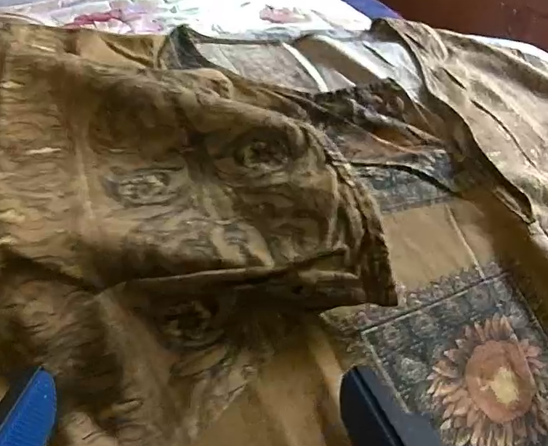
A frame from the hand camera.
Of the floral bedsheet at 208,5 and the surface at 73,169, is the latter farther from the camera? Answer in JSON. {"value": false}
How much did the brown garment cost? The photo can't show that
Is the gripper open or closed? Open
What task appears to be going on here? The gripper seems to be folding or handling a patterned garment laid out flat.
